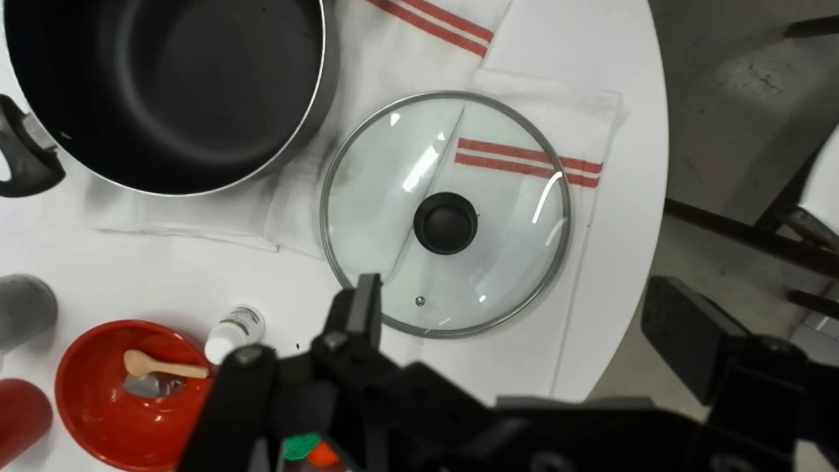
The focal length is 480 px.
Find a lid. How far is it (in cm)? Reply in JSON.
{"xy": [446, 222], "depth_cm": 44.0}
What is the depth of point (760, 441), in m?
0.079
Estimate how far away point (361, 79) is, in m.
0.462
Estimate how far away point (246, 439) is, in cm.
8.5
